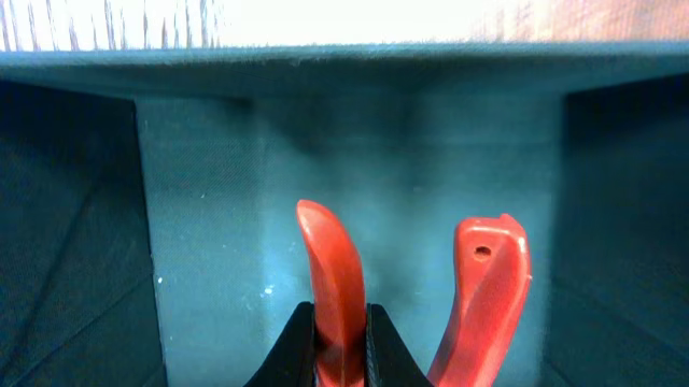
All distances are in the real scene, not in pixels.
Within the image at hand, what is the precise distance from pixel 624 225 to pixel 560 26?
0.263 feet

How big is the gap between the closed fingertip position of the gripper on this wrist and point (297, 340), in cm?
2.6

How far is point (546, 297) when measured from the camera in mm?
153

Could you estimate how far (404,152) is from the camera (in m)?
0.144

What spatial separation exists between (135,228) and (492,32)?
0.163 m

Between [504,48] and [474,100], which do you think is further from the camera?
[474,100]

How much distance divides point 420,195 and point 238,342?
105 millimetres

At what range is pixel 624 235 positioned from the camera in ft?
0.379

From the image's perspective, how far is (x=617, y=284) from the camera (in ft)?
0.389

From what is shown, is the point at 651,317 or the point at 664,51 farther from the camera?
the point at 651,317

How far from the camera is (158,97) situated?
0.137 m

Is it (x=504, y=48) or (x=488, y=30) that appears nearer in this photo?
(x=504, y=48)

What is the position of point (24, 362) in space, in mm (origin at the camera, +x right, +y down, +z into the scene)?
(-83, 45, 91)

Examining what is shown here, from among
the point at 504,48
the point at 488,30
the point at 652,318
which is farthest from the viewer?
the point at 488,30

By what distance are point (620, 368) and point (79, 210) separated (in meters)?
0.187

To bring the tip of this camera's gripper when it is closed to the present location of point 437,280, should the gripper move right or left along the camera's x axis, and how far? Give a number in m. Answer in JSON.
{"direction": "right", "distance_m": 0.043}

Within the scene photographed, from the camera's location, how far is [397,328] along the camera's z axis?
0.157 metres

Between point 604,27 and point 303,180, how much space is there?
135 mm

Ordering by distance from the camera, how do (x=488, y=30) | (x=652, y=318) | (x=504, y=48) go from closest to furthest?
(x=504, y=48) < (x=652, y=318) < (x=488, y=30)

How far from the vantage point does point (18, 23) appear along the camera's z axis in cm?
13.8

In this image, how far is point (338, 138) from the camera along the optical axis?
0.143 meters

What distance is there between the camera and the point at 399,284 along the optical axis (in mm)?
154

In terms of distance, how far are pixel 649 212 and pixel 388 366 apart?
10.1 cm

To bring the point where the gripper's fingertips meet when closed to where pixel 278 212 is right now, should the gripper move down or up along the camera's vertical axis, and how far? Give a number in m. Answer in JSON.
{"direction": "up", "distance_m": 0.026}

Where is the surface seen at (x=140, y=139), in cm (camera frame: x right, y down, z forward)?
(-8.3, -2.2, 14.4)

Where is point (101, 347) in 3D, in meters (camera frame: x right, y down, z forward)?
(-0.083, 0.054, 0.119)

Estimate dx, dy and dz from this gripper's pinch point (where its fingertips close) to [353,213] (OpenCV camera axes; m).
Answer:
(0.005, -0.026, 0.053)
